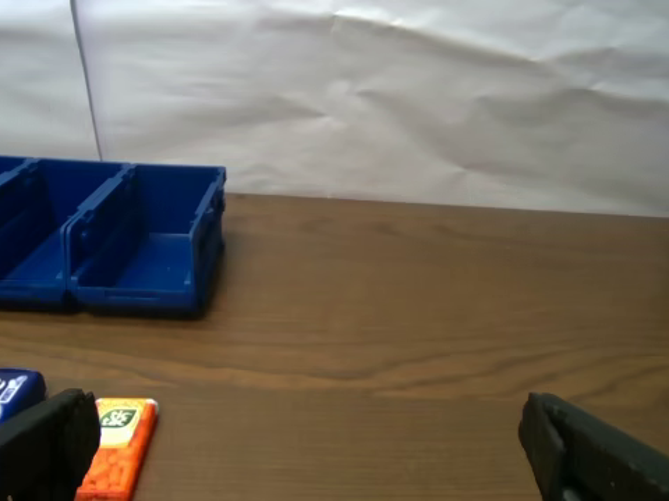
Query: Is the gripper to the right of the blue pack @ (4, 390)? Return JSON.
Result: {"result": true}
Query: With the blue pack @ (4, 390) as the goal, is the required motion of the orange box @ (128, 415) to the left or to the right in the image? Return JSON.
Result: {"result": "left"}
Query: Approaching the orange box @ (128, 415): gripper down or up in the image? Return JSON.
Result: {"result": "down"}
